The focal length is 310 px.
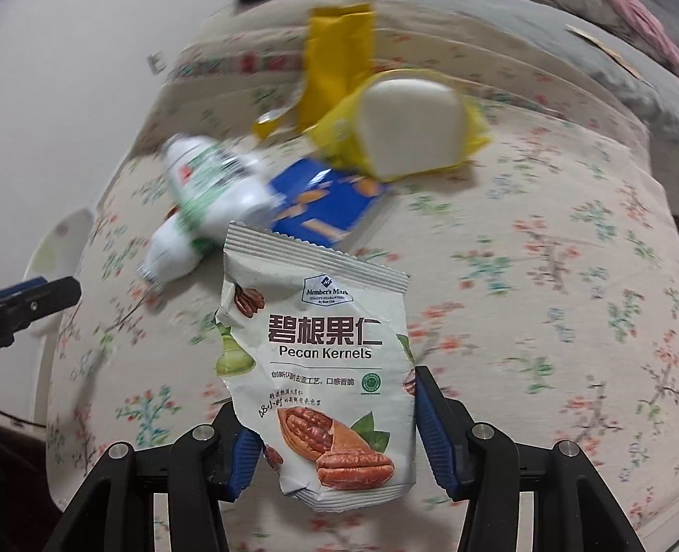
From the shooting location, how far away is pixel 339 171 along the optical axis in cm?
20.3

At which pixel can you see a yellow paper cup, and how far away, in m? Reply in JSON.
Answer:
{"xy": [406, 131], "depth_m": 0.190}

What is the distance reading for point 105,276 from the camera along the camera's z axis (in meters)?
0.21

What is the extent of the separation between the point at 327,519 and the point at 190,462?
0.10m

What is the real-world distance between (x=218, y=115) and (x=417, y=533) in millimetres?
374

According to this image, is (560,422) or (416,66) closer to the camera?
(560,422)

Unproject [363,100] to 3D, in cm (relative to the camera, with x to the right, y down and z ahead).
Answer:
(1.5, -11.4, 17.5)

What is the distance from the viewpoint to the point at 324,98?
241 mm

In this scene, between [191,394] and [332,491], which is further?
[191,394]

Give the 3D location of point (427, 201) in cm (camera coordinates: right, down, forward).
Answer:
(6.2, -5.4, 20.8)

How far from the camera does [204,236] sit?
0.598ft

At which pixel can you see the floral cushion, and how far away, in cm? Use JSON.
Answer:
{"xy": [540, 295], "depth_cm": 16.5}

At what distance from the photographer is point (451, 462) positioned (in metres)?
0.06

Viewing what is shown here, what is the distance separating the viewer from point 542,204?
0.649 feet

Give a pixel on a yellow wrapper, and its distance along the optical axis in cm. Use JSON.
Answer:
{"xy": [337, 57], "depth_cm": 22.0}

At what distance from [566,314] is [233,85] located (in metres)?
0.34

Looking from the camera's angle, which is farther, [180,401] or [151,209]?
[151,209]

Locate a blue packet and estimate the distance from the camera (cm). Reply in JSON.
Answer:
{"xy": [327, 205], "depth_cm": 18.6}

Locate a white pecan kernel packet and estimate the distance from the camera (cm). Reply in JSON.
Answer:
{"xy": [322, 369], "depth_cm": 9.0}

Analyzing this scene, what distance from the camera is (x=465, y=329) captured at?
0.529 feet

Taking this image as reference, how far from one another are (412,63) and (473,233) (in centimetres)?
17.8

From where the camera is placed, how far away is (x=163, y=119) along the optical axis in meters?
0.27
